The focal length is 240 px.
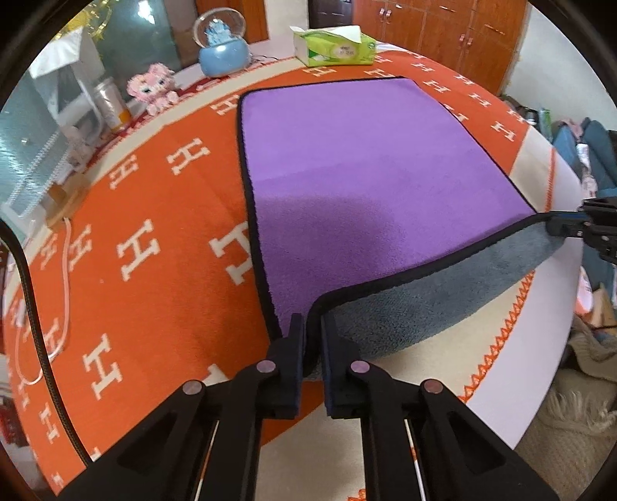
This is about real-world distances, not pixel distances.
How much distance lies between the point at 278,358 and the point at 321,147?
190 millimetres

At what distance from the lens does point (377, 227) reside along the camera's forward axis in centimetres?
16.9

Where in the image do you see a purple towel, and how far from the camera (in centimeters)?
[366,162], 19.7 centimeters

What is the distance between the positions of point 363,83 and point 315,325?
340 millimetres

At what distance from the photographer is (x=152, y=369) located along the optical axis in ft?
0.44

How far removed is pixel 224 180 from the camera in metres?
0.20

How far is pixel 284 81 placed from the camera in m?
0.29

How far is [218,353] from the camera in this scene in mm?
140

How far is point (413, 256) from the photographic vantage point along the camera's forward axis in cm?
15.8

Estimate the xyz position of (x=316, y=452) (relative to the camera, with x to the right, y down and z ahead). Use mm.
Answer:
(6, 118, 111)

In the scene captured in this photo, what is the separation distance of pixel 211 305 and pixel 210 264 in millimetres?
31

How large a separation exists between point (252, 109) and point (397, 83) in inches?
9.22

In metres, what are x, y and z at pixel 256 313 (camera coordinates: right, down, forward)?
(-0.033, 0.034, 0.150)

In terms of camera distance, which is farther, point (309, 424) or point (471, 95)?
point (471, 95)

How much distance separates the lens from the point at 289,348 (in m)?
0.09

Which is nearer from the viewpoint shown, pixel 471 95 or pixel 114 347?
pixel 114 347

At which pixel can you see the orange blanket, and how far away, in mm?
(154, 215), 189 mm

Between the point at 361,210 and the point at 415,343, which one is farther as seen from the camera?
the point at 361,210

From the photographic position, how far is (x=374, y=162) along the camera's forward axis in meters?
0.20
